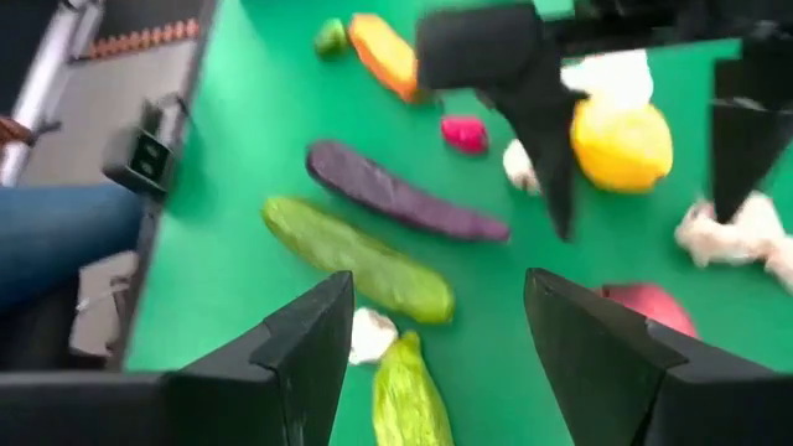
Query: In the wrist camera's image, what's the vertical gap between the lemon @ 625,146 and the gripper's pointing direction in meters?
Result: 0.011 up
Query: Would the gripper have to move left or right to meet the lemon @ 625,146?
Result: right
Query: By how much should the gripper move forward to bring its tips level with the lemon @ 625,146 in meters? Just the number.
Result: 0.156
